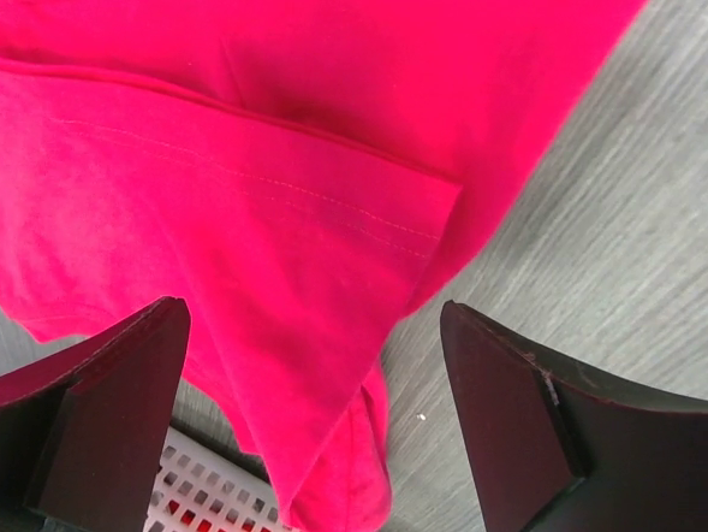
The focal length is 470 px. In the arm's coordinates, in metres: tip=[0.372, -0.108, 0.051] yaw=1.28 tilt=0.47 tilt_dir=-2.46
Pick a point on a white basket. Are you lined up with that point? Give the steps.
White basket: pixel (204, 495)
Where the gripper would land: (336, 272)
Error right in the picture ≈ -0.070 m
Error up in the picture ≈ -0.173 m
Picture right, in the arm's axes = (cos(yaw), sin(yaw)) = (cos(1.28), sin(1.28)) = (0.287, 0.958)
Picture up, in the arm's axes = (-sin(yaw), cos(yaw)) = (-0.958, 0.287)
Move = error right * picture right + error up * picture up = -0.070 * (0.287, 0.958) + (-0.173) * (-0.958, 0.287) = (0.146, -0.117) m
Target = tip + move = (0.372, -0.108) + (0.146, -0.117) = (0.518, -0.225) m
Length of the move = sqrt(0.146^2 + (-0.117)^2) = 0.187 m
Lined up (within 0.02 m)? 0.187 >= 0.02, so no
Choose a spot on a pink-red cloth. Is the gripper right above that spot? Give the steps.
Pink-red cloth: pixel (284, 145)
Where the gripper would land: (336, 272)
Error right in the picture ≈ -0.021 m
Error up in the picture ≈ 0.042 m
Picture right, in the arm's axes = (cos(yaw), sin(yaw)) = (cos(1.28), sin(1.28)) = (0.287, 0.958)
Picture up, in the arm's axes = (-sin(yaw), cos(yaw)) = (-0.958, 0.287)
Move = error right * picture right + error up * picture up = -0.021 * (0.287, 0.958) + 0.042 * (-0.958, 0.287) = (-0.046, -0.008) m
Target = tip + move = (0.372, -0.108) + (-0.046, -0.008) = (0.326, -0.116) m
Length of the move = sqrt((-0.046)^2 + (-0.008)^2) = 0.047 m
Lined up (within 0.02 m)? 0.047 >= 0.02, so no
